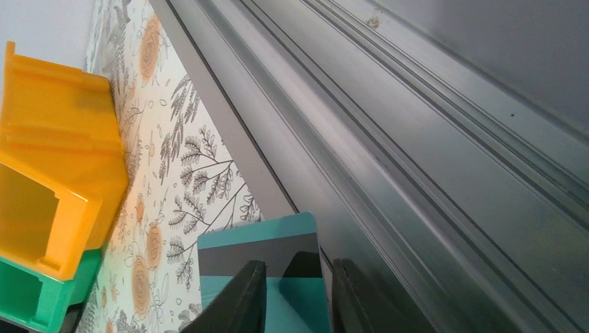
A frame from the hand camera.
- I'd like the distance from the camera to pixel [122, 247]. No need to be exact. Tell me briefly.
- Around 0.25 m.
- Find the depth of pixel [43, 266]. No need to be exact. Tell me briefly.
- Maybe 0.25 m.
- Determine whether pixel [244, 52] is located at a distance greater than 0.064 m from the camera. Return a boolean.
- true
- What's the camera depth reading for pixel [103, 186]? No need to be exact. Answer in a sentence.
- That's 0.22 m.
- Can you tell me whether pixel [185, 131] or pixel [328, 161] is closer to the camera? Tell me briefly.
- Looks like pixel [328, 161].
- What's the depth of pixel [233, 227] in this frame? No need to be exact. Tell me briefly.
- 0.12 m.
